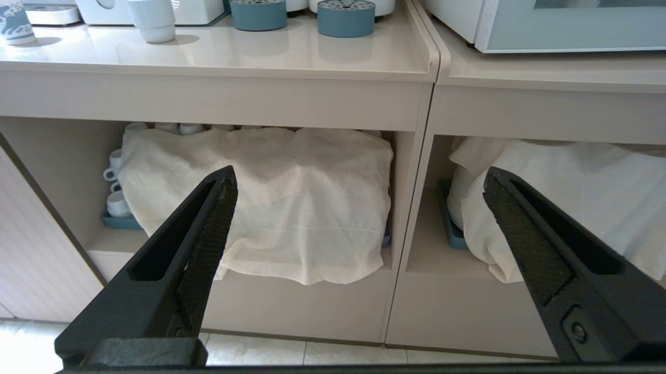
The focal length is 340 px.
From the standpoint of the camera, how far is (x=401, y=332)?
40.01 inches

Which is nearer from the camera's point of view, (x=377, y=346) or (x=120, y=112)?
(x=120, y=112)

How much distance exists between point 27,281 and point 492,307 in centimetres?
134.8

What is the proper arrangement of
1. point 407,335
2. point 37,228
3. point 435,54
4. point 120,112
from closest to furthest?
point 435,54
point 120,112
point 37,228
point 407,335

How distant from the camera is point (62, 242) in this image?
0.862 meters

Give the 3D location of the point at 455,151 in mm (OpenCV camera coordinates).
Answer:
(294, -91, 810)

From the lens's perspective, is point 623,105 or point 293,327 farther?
point 293,327

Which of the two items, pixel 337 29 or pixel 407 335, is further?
pixel 407 335

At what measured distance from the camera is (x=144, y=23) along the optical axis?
0.618 m

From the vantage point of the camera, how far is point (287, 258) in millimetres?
850

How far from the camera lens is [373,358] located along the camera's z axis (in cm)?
104.5

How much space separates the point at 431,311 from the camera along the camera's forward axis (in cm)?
93.0

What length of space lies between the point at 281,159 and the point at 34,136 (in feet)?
1.753

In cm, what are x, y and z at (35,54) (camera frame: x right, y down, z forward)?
(-52.1, -23.7, 59.2)

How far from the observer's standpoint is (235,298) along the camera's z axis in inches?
38.07

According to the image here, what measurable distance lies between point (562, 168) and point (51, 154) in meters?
1.145

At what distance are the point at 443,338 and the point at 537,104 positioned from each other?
0.766 metres

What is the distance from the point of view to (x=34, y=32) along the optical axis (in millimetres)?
711

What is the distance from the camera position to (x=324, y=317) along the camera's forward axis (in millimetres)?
996

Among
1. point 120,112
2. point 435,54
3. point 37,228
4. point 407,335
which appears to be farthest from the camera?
point 407,335

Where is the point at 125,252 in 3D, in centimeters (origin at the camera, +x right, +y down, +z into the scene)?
(-54.2, 16.4, 88.2)

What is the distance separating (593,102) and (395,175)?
0.411 m

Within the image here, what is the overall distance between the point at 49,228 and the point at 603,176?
4.247 feet
